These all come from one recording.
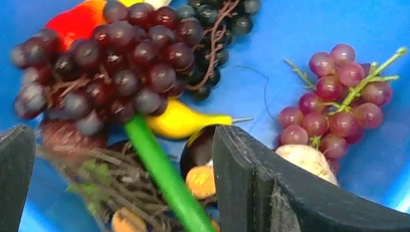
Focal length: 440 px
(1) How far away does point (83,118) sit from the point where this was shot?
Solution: 294 millimeters
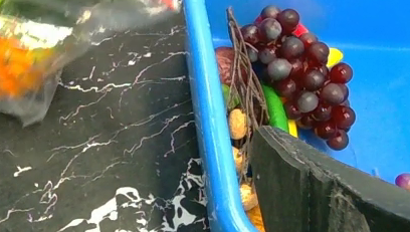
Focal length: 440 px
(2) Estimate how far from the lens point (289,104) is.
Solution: 422 millimeters
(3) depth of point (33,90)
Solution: 353 millimeters
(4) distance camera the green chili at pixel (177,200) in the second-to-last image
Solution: 276 millimeters
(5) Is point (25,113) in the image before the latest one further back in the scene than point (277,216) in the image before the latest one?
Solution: Yes
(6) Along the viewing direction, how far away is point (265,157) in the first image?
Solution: 113 millimeters
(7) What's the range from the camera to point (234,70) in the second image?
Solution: 367 millimeters
